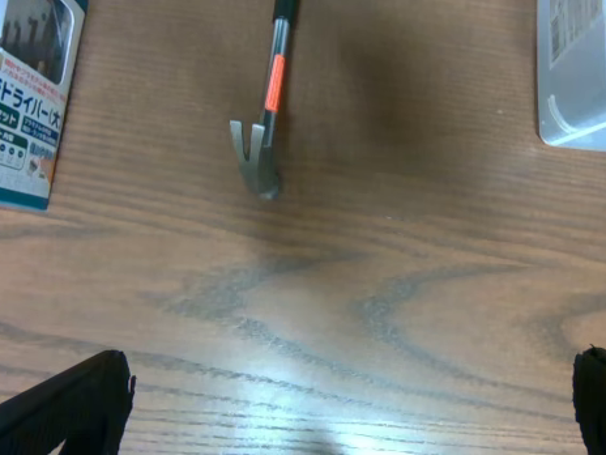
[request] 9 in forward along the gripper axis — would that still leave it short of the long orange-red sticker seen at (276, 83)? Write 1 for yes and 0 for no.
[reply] 0
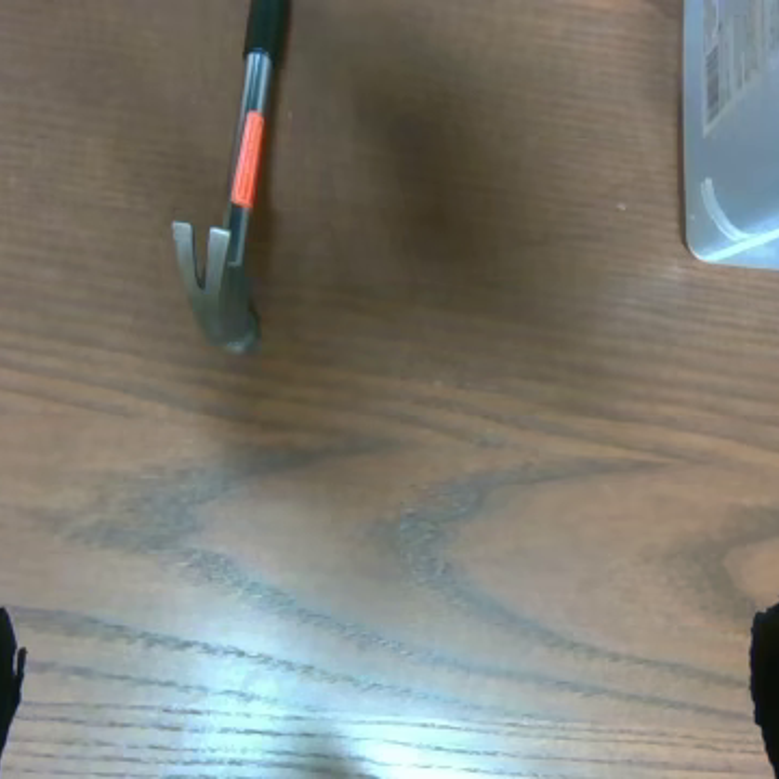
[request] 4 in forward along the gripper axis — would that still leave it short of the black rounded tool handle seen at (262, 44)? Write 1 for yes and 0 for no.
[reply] 1
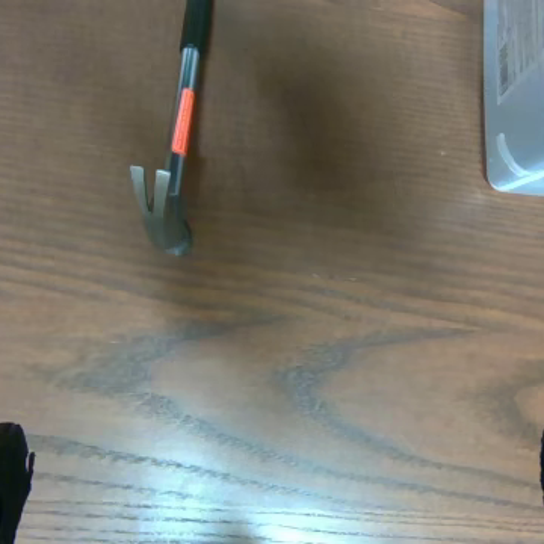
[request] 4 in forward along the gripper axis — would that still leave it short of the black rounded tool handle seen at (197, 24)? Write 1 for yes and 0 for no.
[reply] 1
